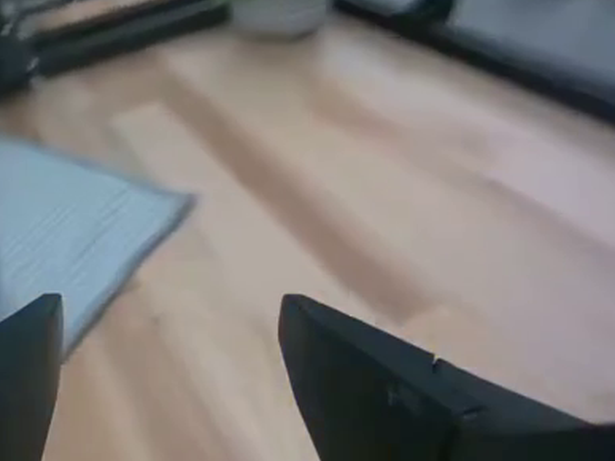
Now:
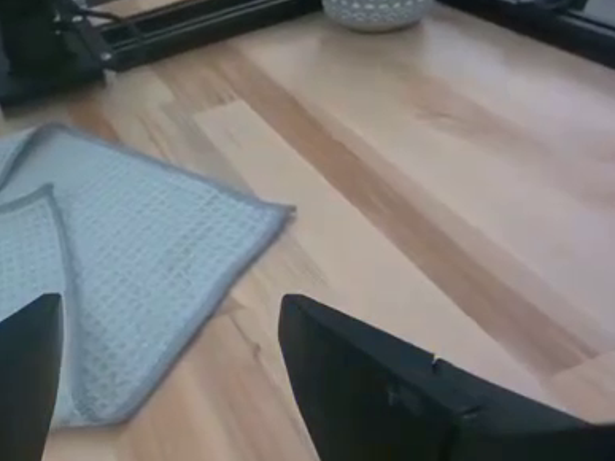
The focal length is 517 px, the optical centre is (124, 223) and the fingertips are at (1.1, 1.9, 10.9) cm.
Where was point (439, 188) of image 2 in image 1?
[324, 175]
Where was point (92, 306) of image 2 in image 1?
[10, 290]
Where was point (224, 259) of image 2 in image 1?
[132, 244]
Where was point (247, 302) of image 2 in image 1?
[147, 280]
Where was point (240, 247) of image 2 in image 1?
[146, 232]
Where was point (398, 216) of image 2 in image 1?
[286, 201]
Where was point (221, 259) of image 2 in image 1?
[129, 244]
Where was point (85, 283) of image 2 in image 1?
[4, 270]
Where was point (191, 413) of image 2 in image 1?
[97, 386]
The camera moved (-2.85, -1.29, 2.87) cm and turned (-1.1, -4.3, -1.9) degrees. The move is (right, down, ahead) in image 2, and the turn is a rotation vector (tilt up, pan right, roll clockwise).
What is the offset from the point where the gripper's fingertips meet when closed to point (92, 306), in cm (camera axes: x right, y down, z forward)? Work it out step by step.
Match in image 1: (10, 290)
Lens distortion: small
Without the rotation = (10, 290) rotated by (1.1, 4.3, 1.9) degrees = (48, 276)
Shift in x = 48 − 92 = -44 px
Pixels from centre = 48 − 124 = -76 px
Depth = (focal length × move right − pixels from centre × move ahead) / shift = (517 × (-2.85) − (-76) × 2.87) / (-44) = (-1473.45 − (-218.12)) / (-44) = -1255.33 / (-44) = 28.5 cm
Right of the camera = (x − centre x) × depth / focal length = (92 − 124) × 28.5 / 517 = -1.8 cm
Down from the camera = (y − centre y) × depth / focal length = (306 − 223) × 28.5 / 517 = 4.6 cm
From the fingertips = (right, down, depth) − fingertips = (-1.8, 4.6, 28.5) − (1.1, 1.9, 10.9) = (-2.9, 2.7, 17.6) cm
Would the fingertips close on that exact spot? no
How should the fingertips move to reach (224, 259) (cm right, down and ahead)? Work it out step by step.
Match in image 1: (132, 244)
Lens distortion: small
Without the rotation = (132, 244) rotated by (1.1, 4.3, 1.9) degrees = (170, 235)
Shift in x = 170 − 224 = -54 px
Pixels from centre = 170 − 124 = 46 px
Depth = (focal length × move right − pixels from centre × move ahead) / shift = (517 × (-2.85) − 46 × 2.87) / (-54) = (-1473.45 − 132.02) / (-54) = -1605.47 / (-54) = 29.7 cm
Right of the camera = (x − centre x) × depth / focal length = (224 − 124) × 29.7 / 517 = 5.7 cm
Down from the camera = (y − centre y) × depth / focal length = (259 − 223) × 29.7 / 517 = 2.1 cm
From the fingertips = (right, down, depth) − fingertips = (5.7, 2.1, 29.7) − (1.1, 1.9, 10.9) = (4.6, 0.2, 18.8) cm
Would the fingertips close on that exact spot? no
